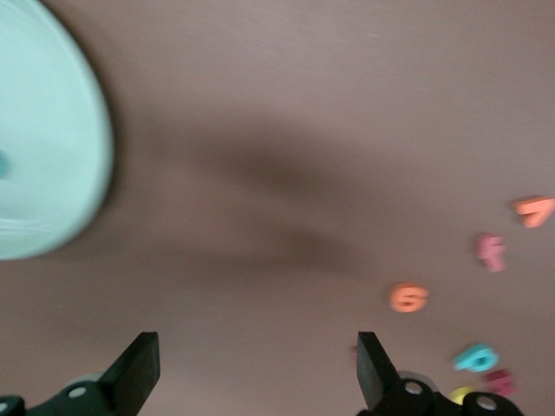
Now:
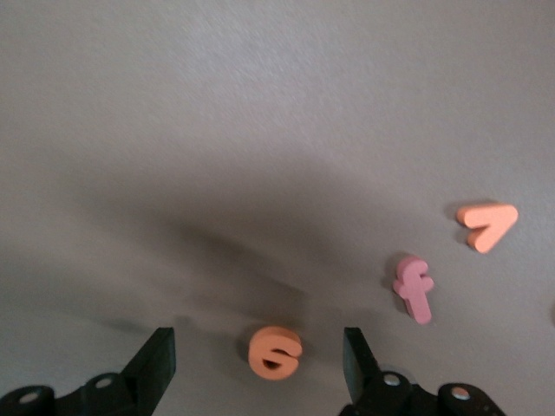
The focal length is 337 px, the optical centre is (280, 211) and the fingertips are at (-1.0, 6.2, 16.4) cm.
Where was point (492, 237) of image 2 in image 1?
[540, 218]
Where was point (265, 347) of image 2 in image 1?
[402, 294]
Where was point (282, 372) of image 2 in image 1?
[412, 307]
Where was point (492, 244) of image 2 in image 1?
[539, 222]
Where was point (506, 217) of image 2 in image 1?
[548, 206]
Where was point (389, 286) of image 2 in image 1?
[472, 252]
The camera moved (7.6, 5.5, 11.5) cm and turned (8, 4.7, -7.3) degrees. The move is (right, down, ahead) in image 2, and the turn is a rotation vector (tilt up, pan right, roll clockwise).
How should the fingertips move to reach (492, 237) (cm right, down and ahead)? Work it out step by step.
Match in image 1: (540, 218)
Lens distortion: small
Corrected for the turn = (540, 218) rotated by (-8, -4.7, 7.3) degrees = (497, 294)
Parallax in y = 294 − 237 = 57 px
Pixels from centre = 294 − 211 = 83 px
Depth = (focal length × move down − pixels from centre × move ahead) / parallax = (337 × 5.5 − 83 × 11.5) / 57 = (1853.5 − 954.5) / 57 = 899 / 57 = 15.8 cm
Right of the camera = (x − centre x) × depth / focal length = (492 − 280) × 15.8 / 337 = 9.9 cm
Down from the camera = (y − centre y) × depth / focal length = (237 − 211) × 15.8 / 337 = 1.2 cm
From the fingertips = (right, down, depth) − fingertips = (9.9, 1.2, 15.8) − (-1.0, 6.2, 16.4) = (10.9, -5.0, -0.6) cm
Between the fingers? no
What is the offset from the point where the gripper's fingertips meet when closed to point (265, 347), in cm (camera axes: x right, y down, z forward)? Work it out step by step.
Match in image 1: (402, 294)
Lens distortion: small
Corrected for the turn = (402, 294) rotated by (-8, -4.7, 7.3) degrees = (362, 357)
Parallax in x = 362 − 265 = 97 px
Pixels from centre = 362 − 280 = 82 px
Depth = (focal length × move right − pixels from centre × move ahead) / parallax = (337 × 7.6 − 82 × 11.5) / 97 = (2561.2 − 943) / 97 = 1618.2 / 97 = 16.7 cm
Right of the camera = (x − centre x) × depth / focal length = (265 − 280) × 16.7 / 337 = -0.7 cm
Down from the camera = (y − centre y) × depth / focal length = (347 − 211) × 16.7 / 337 = 6.7 cm
From the fingertips = (right, down, depth) − fingertips = (-0.7, 6.7, 16.7) − (-1.0, 6.2, 16.4) = (0.3, 0.5, 0.3) cm
Between the fingers? yes
